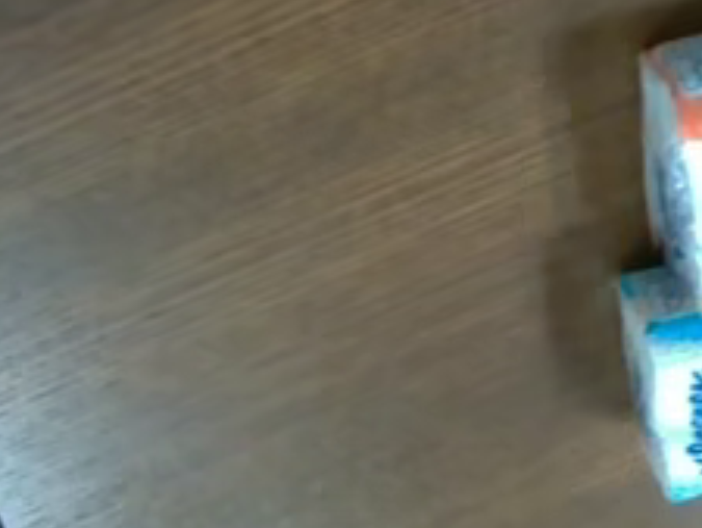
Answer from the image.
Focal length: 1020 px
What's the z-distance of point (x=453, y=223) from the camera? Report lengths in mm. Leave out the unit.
219

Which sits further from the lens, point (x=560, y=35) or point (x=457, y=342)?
point (x=457, y=342)

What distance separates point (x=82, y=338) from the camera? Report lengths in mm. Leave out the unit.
227

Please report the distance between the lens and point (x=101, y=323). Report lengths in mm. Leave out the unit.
225

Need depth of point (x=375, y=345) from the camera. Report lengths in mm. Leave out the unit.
235

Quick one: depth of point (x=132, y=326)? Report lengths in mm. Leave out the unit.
226

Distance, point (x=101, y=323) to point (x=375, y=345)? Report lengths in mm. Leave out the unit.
59

